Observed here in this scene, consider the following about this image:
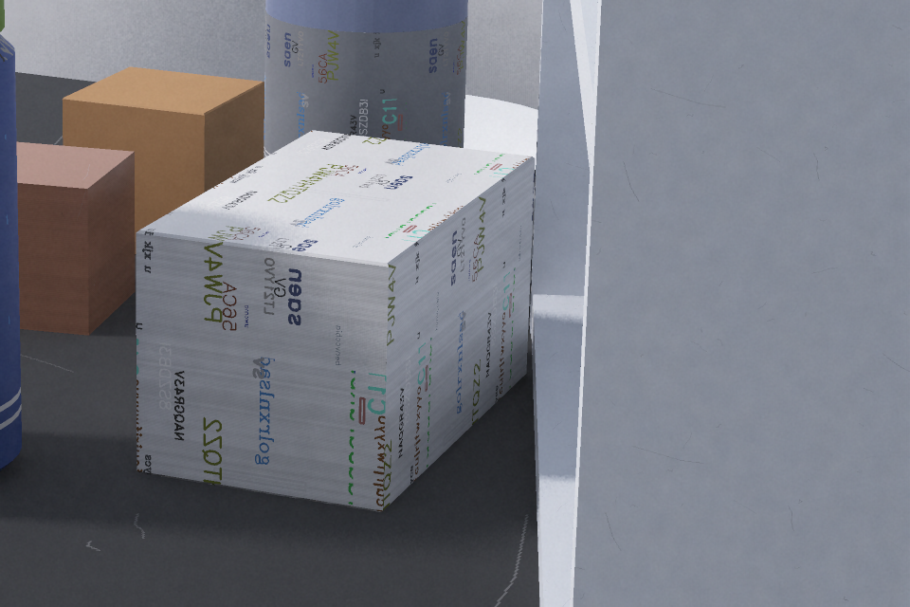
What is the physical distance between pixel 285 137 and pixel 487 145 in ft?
0.746

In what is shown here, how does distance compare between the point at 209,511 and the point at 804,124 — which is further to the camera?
the point at 209,511

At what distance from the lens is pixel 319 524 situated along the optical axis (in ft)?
2.482

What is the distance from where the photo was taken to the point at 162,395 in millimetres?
779

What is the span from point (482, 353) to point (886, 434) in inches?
14.35

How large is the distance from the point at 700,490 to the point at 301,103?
1.467 ft

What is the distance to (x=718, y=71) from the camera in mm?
456

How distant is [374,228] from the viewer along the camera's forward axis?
30.56 inches

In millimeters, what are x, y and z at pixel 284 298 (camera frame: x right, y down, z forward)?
(-46, -1, 757)

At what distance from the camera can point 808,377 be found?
0.472 m

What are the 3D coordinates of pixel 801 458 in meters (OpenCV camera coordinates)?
(0.059, 0.027, 0.476)

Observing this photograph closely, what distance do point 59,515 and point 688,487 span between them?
1.040 ft

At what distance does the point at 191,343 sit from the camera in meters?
0.771

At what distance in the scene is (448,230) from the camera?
0.788m

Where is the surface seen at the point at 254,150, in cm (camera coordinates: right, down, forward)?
(-7.3, -5.6, 101.4)

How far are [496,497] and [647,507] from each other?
0.302 metres

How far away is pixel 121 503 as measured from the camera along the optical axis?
76.7 centimetres

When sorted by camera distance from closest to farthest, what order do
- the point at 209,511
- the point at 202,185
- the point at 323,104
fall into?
the point at 209,511 → the point at 323,104 → the point at 202,185

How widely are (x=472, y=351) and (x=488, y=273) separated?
2.4 cm

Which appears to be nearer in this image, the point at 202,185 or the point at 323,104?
the point at 323,104

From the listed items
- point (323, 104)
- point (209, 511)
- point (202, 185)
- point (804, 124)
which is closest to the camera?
point (804, 124)

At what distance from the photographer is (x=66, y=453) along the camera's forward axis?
0.802 metres
